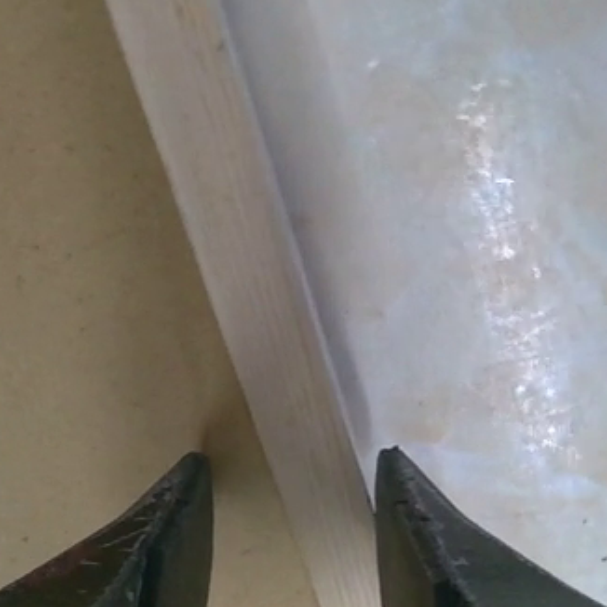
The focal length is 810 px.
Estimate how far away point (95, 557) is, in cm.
9.4
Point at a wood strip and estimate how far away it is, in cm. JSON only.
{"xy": [328, 531], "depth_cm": 16.2}
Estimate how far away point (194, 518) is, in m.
0.12
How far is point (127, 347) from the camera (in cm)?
15.1
